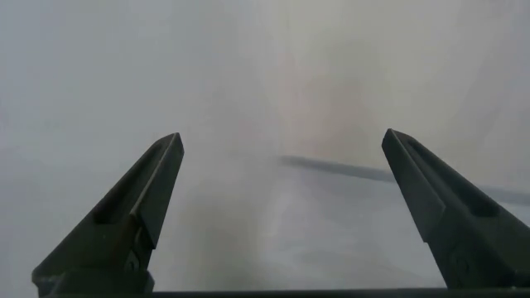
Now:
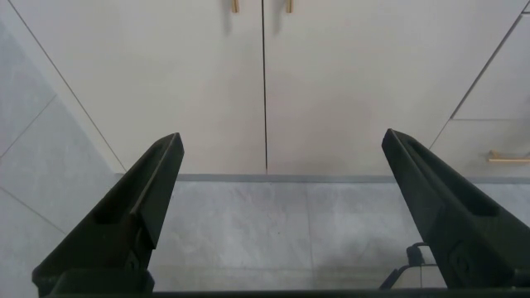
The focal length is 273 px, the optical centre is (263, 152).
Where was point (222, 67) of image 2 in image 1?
[435, 66]
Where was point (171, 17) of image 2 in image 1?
[406, 16]
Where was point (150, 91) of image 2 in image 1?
[350, 86]
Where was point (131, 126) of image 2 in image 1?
[316, 117]
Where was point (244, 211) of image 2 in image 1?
[398, 215]
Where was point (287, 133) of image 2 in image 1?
[476, 139]
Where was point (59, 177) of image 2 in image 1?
[255, 156]
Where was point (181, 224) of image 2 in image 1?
[334, 217]
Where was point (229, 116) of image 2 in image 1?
[419, 116]
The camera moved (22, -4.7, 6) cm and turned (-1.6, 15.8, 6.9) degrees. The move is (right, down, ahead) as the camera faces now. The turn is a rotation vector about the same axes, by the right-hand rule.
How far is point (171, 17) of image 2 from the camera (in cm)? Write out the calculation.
Match in image 1: (406, 16)
Lens distortion: small
With the camera's turn undone = (406, 16) rotated by (1.6, -15.8, -6.9) degrees = (306, 8)
Disparity in x = 306 - 171 = 135 px
Pixels from centre = 306 - 263 = 43 px
Depth = (focal length × move right - pixels from centre × move ahead) / disparity = (273 × 22 - 43 × 6) / 135 = (6006 - 258) / 135 = 5748 / 135 = 42.6 cm
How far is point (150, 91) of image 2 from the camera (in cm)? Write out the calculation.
Match in image 1: (350, 86)
Lens distortion: small
With the camera's turn undone = (350, 86) rotated by (1.6, -15.8, -6.9) degrees = (264, 76)
Disparity in x = 264 - 150 = 114 px
Pixels from centre = 264 - 263 = 1 px
Depth = (focal length × move right - pixels from centre × move ahead) / disparity = (273 × 22 - 1 × 6) / 114 = (6006 - 6) / 114 = 6000 / 114 = 52.6 cm
